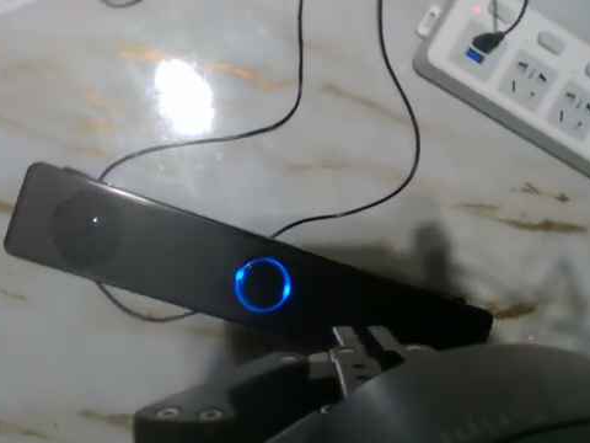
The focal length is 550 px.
Give me the depth of pixel 256,295.
Answer: 14.0 in
Work out how far pixel 92,183 is from pixel 343,126.
Answer: 7.2 in
Which is nearer to us in this shot, pixel 368,209 or pixel 92,183?
Answer: Pixel 92,183
If you stretched a string from pixel 36,118 straight to pixel 368,209, how long would it be?
Answer: 9.7 in
Find the distance between pixel 440,183 and the camera.
Answer: 16.8 in
What's the 3D distance pixel 256,295 to pixel 440,183?
Answer: 6.7 in
Depth estimate for pixel 343,126, please.
Answer: 16.3 in
Less than 30 in from the camera: is that where pixel 344,128 is? (Y/N)
Answer: Y
